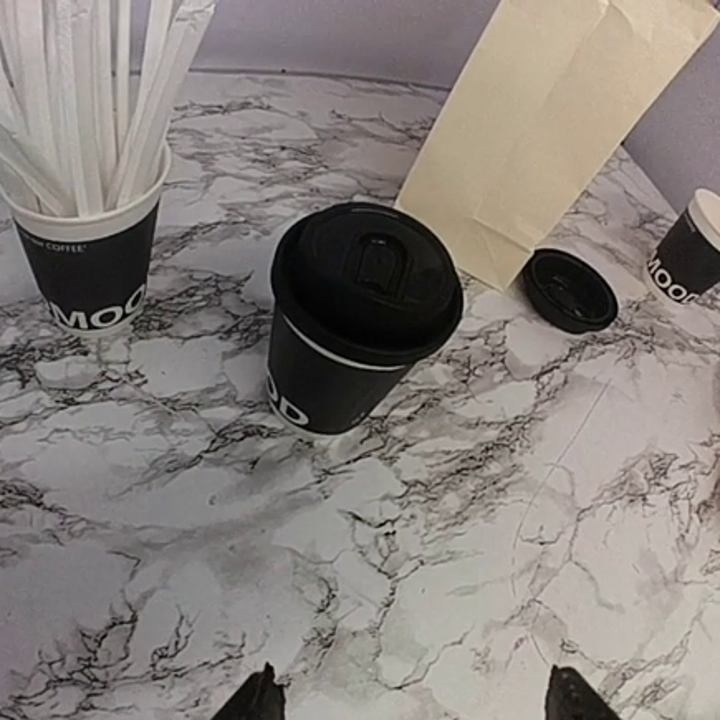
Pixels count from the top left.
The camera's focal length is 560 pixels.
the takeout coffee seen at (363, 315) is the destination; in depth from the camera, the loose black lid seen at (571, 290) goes closer
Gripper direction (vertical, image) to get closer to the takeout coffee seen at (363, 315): up.
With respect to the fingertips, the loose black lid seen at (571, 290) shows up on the right side of the frame.
